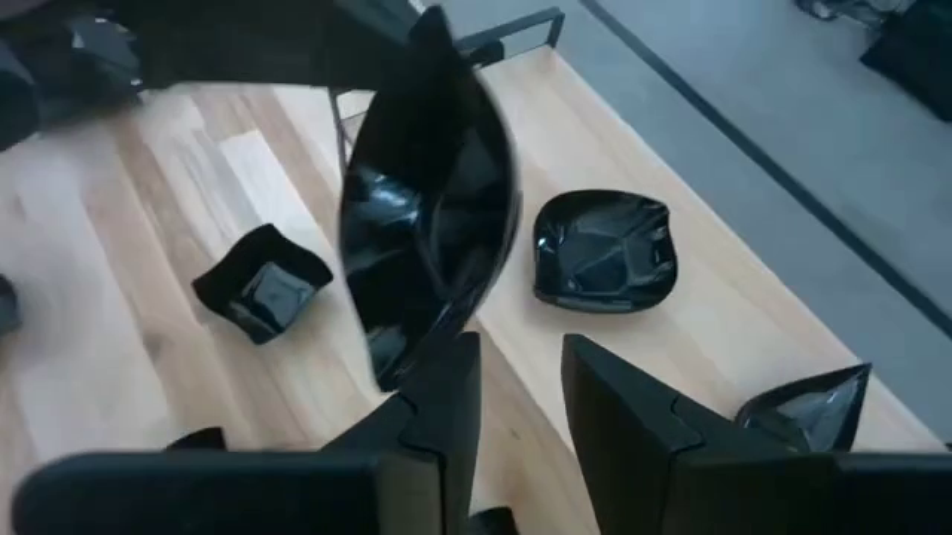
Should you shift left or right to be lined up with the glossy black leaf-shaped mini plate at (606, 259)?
right
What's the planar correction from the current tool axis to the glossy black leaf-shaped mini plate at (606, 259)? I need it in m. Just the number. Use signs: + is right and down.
0.067, 0.040
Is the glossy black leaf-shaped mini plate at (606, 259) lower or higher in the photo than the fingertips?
higher
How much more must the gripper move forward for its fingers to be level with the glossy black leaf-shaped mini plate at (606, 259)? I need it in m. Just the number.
0.176
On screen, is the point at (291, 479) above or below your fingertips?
below
